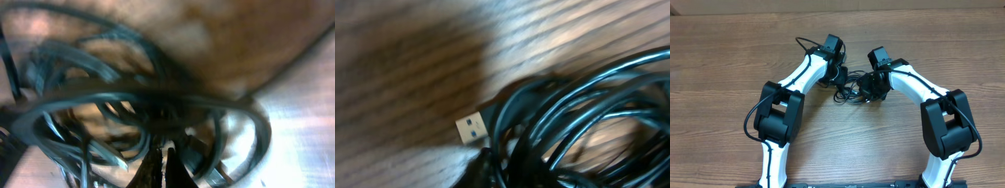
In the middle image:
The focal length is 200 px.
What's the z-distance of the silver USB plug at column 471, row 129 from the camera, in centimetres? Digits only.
9.9
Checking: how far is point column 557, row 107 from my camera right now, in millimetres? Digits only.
91
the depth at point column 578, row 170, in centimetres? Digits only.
12.5
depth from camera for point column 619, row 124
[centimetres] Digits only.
12.1
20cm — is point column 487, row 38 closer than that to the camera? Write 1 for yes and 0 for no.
1
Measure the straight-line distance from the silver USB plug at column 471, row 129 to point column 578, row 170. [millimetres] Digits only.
76
